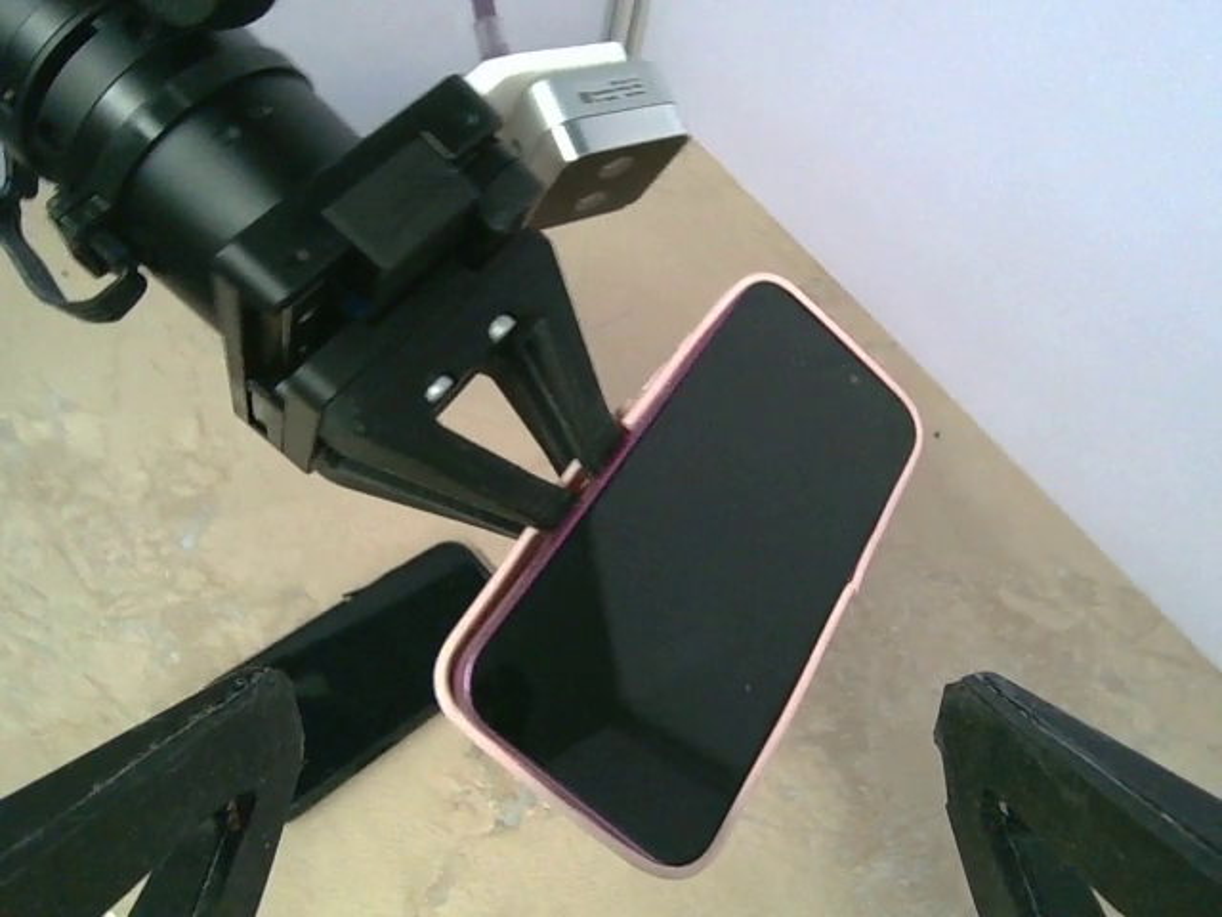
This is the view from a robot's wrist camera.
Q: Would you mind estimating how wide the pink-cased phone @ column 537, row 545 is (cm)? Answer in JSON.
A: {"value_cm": 7.5}
